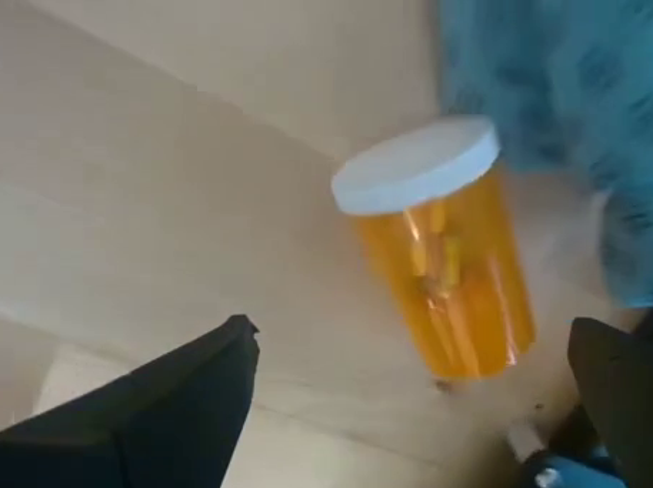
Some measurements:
For the jaws to reach the white cap, they need to travel 1cm to the right, 4cm up and 4cm forward.
